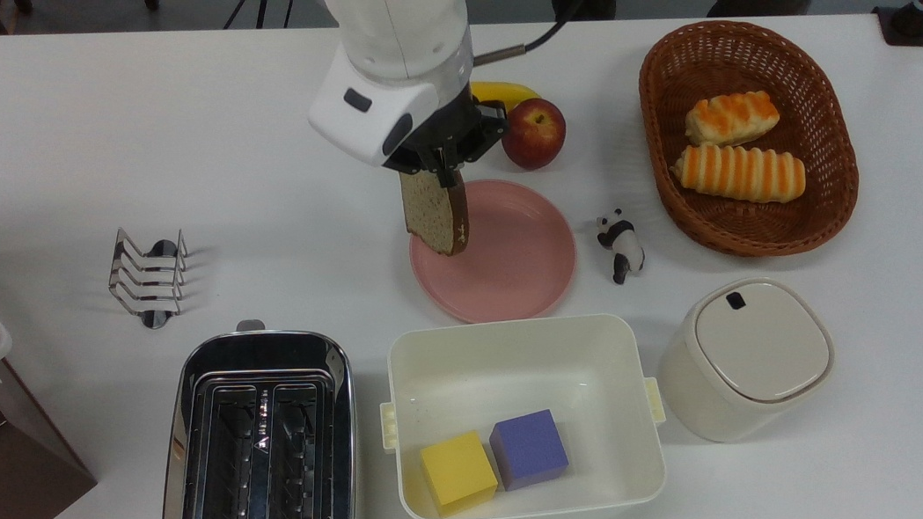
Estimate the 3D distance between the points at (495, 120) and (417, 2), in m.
0.211
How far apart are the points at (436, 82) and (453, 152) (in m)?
0.142
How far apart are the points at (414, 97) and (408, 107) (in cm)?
0.9
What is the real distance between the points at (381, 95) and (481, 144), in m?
0.163
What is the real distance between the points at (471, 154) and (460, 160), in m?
0.019
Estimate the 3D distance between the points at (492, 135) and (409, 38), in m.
0.194
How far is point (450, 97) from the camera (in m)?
0.562
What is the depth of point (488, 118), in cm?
65.6
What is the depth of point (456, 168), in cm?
71.4
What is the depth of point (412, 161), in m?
0.705
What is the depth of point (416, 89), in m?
0.532
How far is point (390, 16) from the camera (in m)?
0.464
